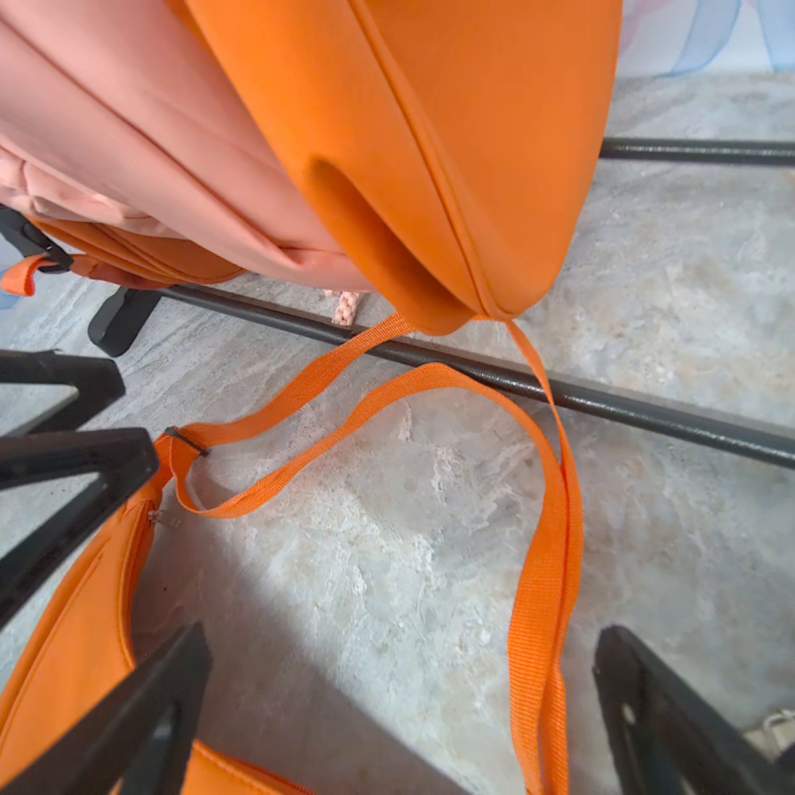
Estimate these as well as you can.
Looking down the gripper's axis, the fingertips are behind the strap seen at [554, 558] by 9.1 centimetres.
To line the gripper up with the strap seen at [554, 558], it needs to move 6.6 centimetres right.
